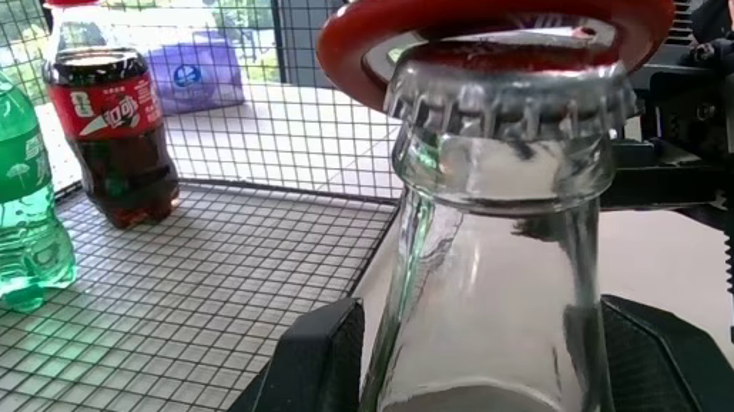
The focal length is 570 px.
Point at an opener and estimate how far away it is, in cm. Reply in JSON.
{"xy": [495, 7], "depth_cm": 6.0}
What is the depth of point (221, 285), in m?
0.327
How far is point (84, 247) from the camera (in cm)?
35.8
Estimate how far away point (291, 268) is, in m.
0.342
